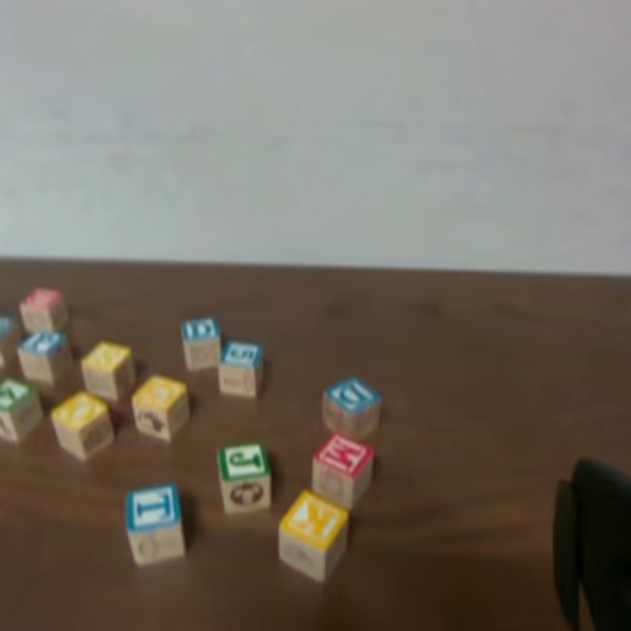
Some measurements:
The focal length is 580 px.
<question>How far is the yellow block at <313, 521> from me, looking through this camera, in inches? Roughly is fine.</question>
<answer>about 13in</answer>
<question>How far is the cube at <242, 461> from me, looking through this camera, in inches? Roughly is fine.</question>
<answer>about 14in</answer>
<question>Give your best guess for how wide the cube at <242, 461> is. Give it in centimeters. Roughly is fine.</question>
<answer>about 3cm</answer>
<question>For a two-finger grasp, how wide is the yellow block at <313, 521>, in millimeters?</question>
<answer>about 31mm</answer>
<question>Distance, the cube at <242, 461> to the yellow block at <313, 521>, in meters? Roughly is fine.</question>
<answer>about 0.06m</answer>
